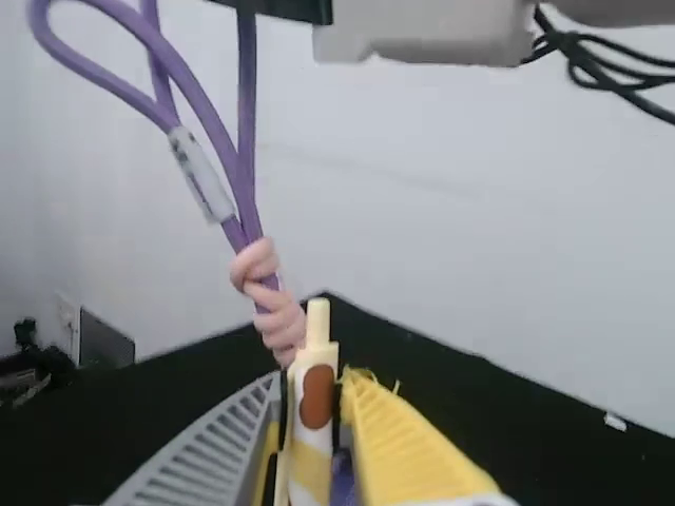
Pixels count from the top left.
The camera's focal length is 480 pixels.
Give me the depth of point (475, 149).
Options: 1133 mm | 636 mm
636 mm
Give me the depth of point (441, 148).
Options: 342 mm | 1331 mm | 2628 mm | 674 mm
674 mm
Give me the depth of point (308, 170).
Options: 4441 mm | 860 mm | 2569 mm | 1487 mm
860 mm
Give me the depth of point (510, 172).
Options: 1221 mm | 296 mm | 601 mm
601 mm
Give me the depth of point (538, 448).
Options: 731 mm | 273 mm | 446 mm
446 mm
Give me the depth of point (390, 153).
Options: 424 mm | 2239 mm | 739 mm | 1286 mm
739 mm
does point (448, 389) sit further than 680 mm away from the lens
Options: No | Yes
No
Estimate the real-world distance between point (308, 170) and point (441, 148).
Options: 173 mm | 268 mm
268 mm
